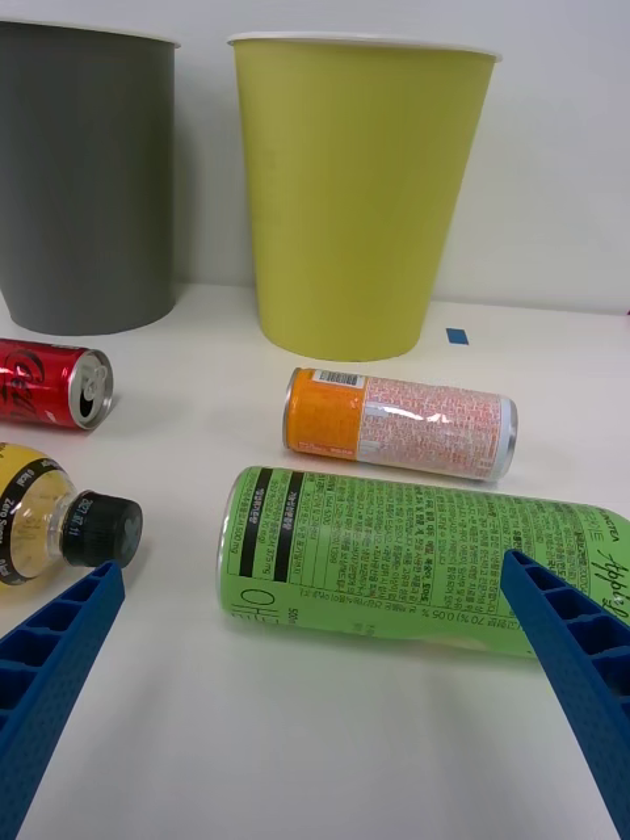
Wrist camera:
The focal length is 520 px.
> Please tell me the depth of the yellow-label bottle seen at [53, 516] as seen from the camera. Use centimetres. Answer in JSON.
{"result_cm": 21.3}
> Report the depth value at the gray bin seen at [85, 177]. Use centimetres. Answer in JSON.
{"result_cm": 38.9}
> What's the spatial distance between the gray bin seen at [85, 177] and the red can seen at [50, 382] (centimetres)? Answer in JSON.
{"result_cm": 18.1}
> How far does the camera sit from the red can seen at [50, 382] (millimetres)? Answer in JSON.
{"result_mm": 311}
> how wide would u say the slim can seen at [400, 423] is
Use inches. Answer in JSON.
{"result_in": 2.0}
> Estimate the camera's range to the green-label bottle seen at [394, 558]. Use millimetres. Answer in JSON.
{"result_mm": 188}
